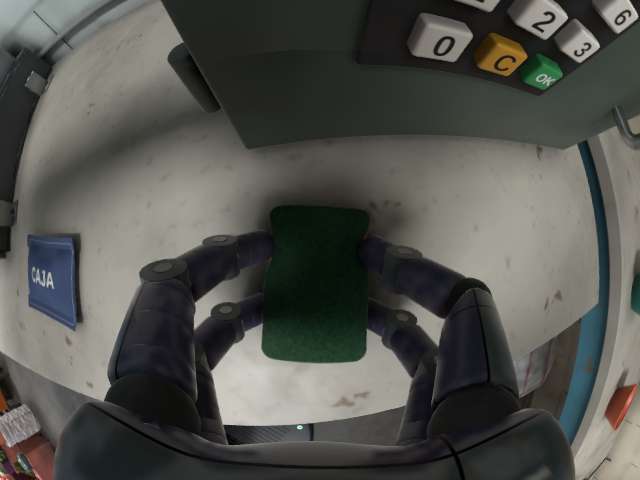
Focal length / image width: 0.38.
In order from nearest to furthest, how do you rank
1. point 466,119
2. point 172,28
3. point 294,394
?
1. point 466,119
2. point 294,394
3. point 172,28

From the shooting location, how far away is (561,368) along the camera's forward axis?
66.3 cm

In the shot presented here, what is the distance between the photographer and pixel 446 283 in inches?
3.47

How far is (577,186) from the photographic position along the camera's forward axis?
7.41 inches

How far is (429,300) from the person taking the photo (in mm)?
92

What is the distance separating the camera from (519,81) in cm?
8.3

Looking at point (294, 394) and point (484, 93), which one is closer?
point (484, 93)

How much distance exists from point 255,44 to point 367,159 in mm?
124

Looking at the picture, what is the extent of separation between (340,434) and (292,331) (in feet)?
4.131

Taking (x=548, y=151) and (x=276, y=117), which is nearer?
(x=276, y=117)

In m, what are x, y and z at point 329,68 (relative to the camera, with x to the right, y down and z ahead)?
(0.004, -0.079, 0.092)

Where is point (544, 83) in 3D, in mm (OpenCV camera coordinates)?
(120, -84, 69)

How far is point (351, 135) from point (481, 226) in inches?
5.27

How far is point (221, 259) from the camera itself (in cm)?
10.7

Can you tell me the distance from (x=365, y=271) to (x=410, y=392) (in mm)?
73

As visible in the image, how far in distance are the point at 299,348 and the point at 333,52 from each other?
0.508ft

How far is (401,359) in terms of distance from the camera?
115 millimetres

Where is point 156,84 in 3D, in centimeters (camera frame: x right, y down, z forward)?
(-17.3, -16.4, 17.7)

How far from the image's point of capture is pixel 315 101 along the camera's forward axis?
11.8cm

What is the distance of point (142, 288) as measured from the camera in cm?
6.6

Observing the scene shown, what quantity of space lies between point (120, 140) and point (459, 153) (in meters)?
0.327

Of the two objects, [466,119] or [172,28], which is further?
[172,28]

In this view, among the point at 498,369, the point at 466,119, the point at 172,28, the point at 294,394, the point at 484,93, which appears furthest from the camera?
the point at 172,28
